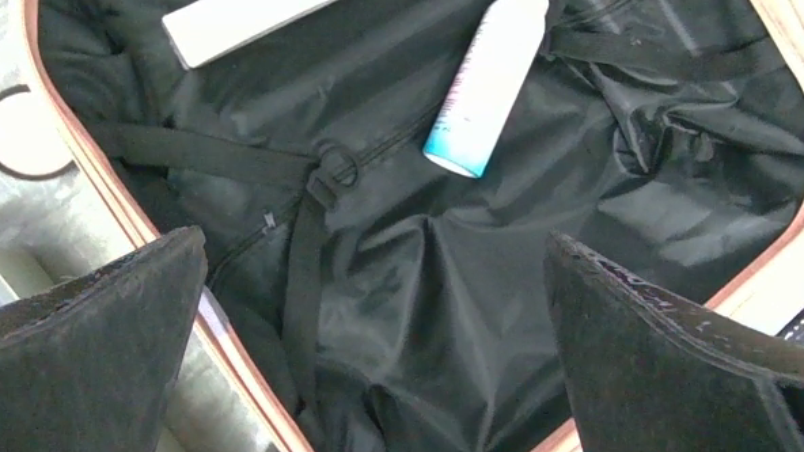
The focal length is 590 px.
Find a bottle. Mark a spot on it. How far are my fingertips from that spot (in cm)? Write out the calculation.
Where the fingertips would meet: pixel (370, 243), depth ≈ 14.9 cm
Bottle: pixel (509, 31), depth ≈ 41.3 cm
Ahead = object depth - fingertip depth = 41.3 - 14.9 = 26.4 cm
Right of the fingertips ≈ 8.7 cm
Down from the fingertips ≈ -11.8 cm
Straight-line distance = √(ahead² + right² + down²) = √(26.4² + 8.7² + (-11.8)²) = 30.2 cm
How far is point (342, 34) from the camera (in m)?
0.41
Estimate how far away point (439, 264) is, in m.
0.40
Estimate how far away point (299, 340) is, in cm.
37.4
